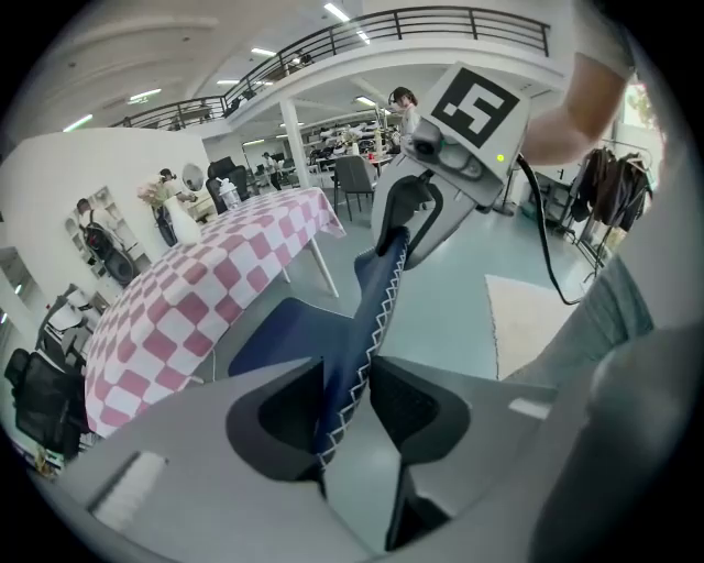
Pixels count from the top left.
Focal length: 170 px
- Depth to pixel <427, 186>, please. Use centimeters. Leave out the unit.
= 14.8
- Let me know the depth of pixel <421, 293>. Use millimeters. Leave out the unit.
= 1122
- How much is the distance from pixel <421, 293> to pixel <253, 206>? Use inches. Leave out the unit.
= 46.0
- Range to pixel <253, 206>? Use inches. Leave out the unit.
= 28.1
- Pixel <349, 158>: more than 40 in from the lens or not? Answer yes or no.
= Yes.
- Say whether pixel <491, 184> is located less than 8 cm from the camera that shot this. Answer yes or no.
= No.
